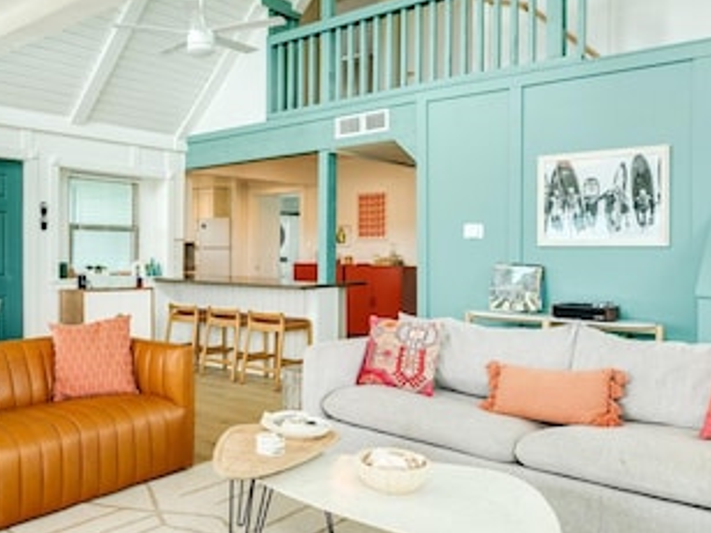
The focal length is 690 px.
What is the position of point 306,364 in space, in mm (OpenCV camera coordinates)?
(-286, 532, 3768)

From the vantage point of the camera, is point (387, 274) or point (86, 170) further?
point (387, 274)

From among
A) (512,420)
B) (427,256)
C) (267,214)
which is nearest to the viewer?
(512,420)

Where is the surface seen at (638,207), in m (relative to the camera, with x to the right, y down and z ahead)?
(1.89, -0.42, 5.21)

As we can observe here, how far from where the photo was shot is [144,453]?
3374 millimetres

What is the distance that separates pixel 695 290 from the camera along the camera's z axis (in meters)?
4.74

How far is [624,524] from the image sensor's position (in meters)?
2.81

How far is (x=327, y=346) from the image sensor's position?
12.6 feet

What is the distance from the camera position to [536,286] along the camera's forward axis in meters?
5.54

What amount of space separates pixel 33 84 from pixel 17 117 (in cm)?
38

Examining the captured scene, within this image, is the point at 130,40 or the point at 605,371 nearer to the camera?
the point at 605,371

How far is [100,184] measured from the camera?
24.9ft

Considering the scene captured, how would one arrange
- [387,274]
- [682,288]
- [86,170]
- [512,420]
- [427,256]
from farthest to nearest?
[387,274]
[86,170]
[427,256]
[682,288]
[512,420]

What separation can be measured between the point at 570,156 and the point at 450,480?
3573 mm

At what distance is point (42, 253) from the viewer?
6780 millimetres

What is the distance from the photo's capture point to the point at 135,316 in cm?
742

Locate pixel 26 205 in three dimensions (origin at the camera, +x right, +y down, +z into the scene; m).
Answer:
(-3.41, -0.64, 6.65)

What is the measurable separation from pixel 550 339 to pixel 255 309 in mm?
3675

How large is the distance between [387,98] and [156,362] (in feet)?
12.0

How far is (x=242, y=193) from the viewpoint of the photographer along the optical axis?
10.3 metres

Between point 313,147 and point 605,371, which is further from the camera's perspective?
point 313,147

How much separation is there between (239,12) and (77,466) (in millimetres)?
6081

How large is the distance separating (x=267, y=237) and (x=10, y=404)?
729 cm
